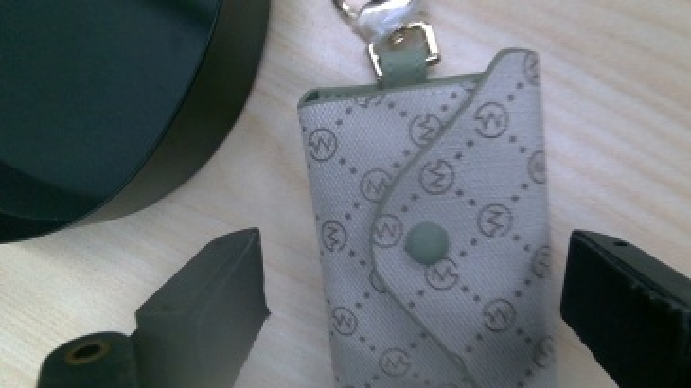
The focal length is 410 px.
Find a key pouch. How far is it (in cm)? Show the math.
Pixel: (425, 150)
Edge pixels: (323, 266), (549, 249)
Size in the image = √((549 - 323)² + (266 - 249)²) = 227 px
Real size ≈ 5.9 cm
Depth = focal length × real size / size in the image = 410 × 5.9 / 227 = 10.7 cm
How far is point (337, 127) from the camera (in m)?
0.105
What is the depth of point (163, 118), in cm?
12.6
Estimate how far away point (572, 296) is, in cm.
9.2
